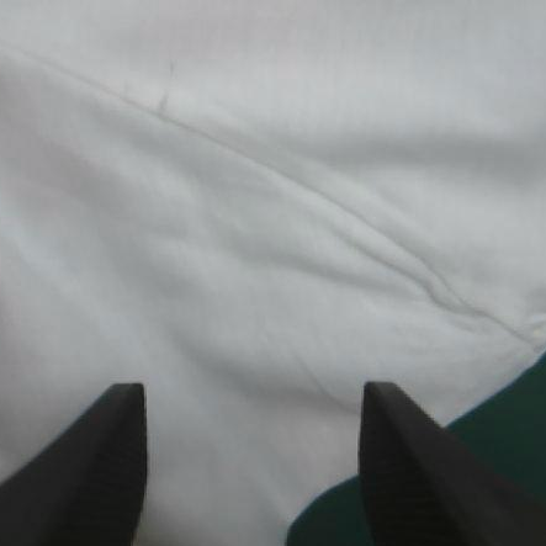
**Question:** How far should you strafe to line up with the cover near <467, 351>? Round it.
**Answer:** 6 centimetres to the right.

**Question:** In the end effector frame, what up/down move lines me up with the T-shirt near <233, 185>? Round it.
**Answer:** 4 centimetres up.

**Question:** how far is the T-shirt near <233, 185> in front of gripper along the direction its pointing
Round it.
**Answer:** 5 centimetres.

**Question:** If the gripper moves 6 centimetres in the direction it points, is it still short of the cover near <467, 351>, or not? Write 1 for yes and 0 for no.
**Answer:** 0

